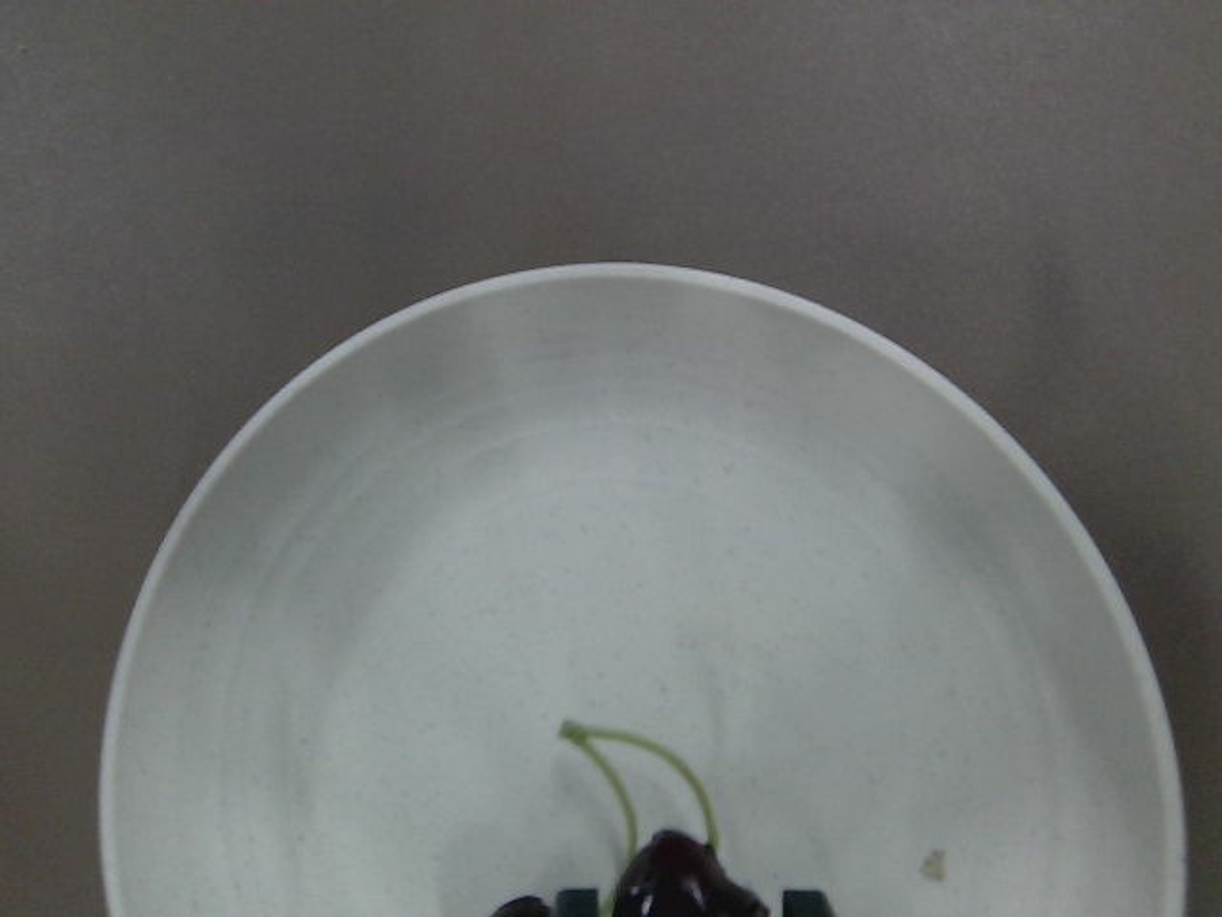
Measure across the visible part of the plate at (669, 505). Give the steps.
Real size ≈ 18.5 cm
Edge pixels: (142, 591), (1117, 591)
Size in pixels = 1117 − 142 = 975 px
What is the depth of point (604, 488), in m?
0.19
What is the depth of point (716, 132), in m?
0.20
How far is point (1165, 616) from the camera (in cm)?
17.3
